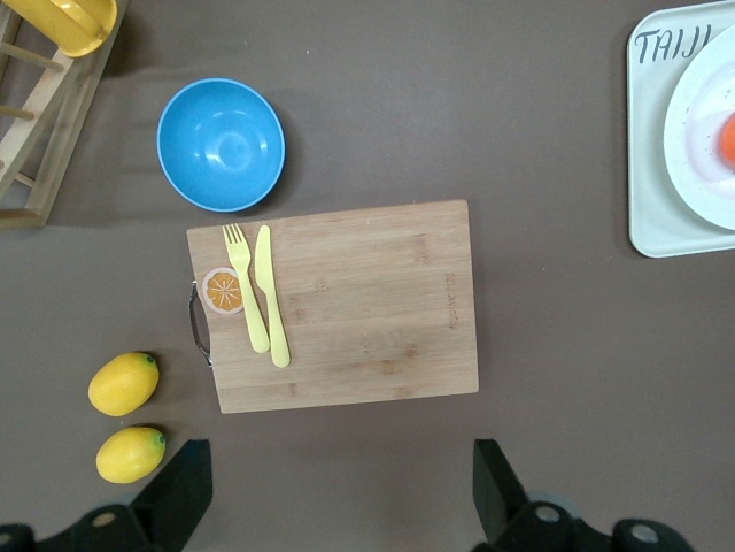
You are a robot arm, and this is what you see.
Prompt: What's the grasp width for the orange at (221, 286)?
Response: roughly 4.7 cm

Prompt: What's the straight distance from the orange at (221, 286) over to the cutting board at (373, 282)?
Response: Close to 18.3 cm.

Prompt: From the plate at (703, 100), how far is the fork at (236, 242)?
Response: approx 54.9 cm

